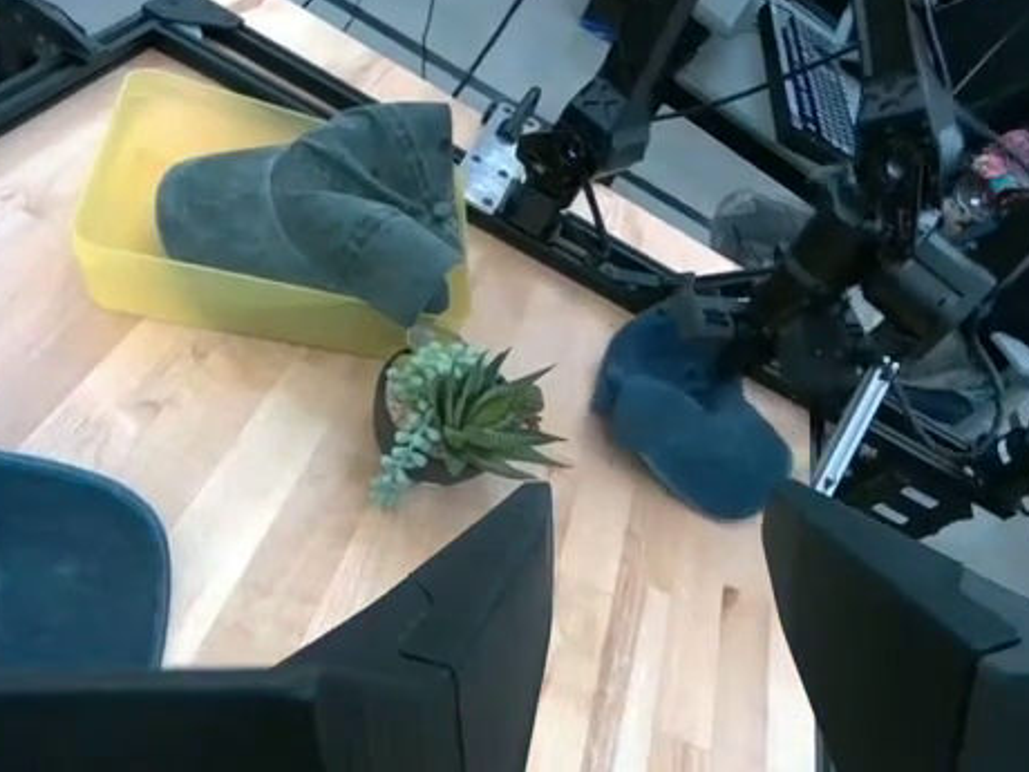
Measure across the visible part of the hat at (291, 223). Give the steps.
Physical size ≈ 19.8 cm
Opposite edges: (160, 236), (454, 209)
Size in the image = √((454 − 160)² + (236 − 209)²) = 295 px
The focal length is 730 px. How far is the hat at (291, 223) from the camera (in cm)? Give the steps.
Distance = focal length × physical size ÷ size in the image = 730 × 19.8 ÷ 295 = 49.0 cm
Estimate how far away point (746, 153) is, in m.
1.04
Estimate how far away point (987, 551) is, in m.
2.29
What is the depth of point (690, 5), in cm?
56.6
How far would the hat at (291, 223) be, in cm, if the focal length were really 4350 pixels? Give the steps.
Distance = focal length × physical size ÷ size in the image = 4350 × 19.8 ÷ 295 = 292.0 cm
